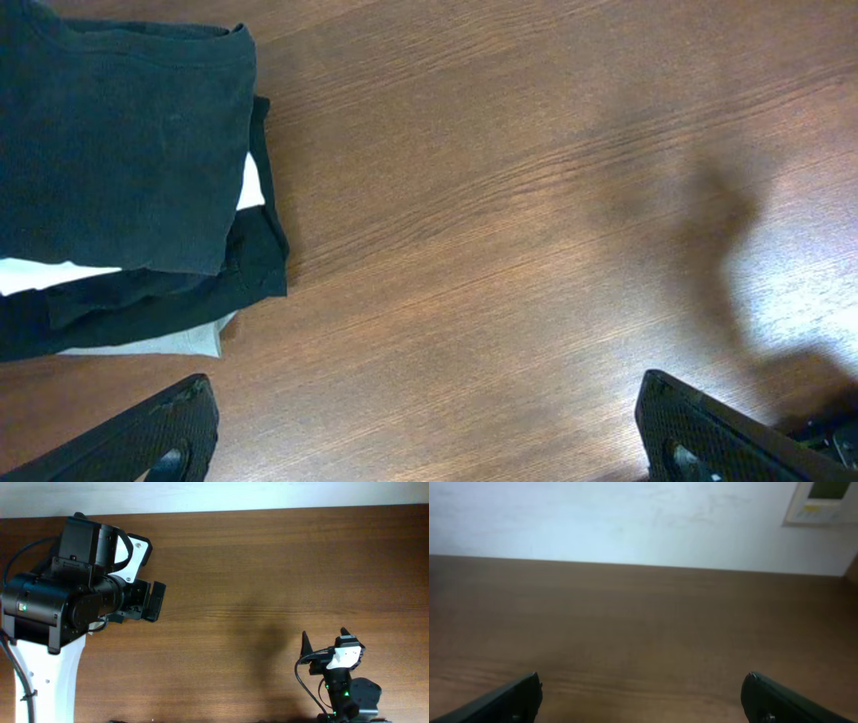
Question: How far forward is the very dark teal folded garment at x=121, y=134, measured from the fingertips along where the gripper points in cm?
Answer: 27.8

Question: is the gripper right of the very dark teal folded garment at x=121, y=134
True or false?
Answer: true

